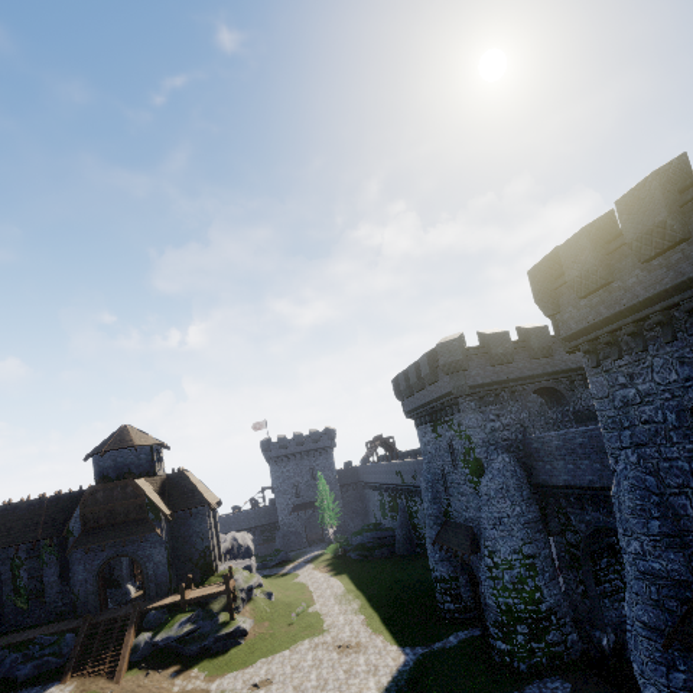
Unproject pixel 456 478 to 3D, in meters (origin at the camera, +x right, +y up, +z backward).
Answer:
(6.89, -8.25, -27.56)

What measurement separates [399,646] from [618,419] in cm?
2065

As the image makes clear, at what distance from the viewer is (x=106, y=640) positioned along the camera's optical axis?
29.9m

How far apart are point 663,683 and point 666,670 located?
37 centimetres

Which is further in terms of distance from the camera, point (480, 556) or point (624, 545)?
point (480, 556)

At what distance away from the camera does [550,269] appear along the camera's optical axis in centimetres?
1590

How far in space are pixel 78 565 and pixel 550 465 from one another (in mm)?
33306

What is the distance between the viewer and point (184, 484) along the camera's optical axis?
131ft

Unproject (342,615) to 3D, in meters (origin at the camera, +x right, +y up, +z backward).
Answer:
(-0.21, -20.41, -33.50)

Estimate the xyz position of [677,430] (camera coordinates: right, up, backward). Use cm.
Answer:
(915, -235, -1189)

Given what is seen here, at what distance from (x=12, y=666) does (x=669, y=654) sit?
3509cm

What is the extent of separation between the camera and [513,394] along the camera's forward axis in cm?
2552

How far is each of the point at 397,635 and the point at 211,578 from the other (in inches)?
657

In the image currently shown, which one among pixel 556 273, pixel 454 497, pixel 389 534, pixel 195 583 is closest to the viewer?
pixel 556 273

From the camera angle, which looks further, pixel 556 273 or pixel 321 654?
pixel 321 654

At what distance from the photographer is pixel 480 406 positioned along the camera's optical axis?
25078 mm

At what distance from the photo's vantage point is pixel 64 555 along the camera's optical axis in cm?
3659

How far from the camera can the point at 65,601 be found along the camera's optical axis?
35.5 metres

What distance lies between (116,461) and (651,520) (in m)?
38.8

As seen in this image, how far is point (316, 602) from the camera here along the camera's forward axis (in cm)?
3812

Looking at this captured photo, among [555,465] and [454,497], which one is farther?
[454,497]

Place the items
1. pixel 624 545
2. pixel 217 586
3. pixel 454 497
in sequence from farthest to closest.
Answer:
1. pixel 217 586
2. pixel 454 497
3. pixel 624 545

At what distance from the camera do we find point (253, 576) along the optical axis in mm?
37754
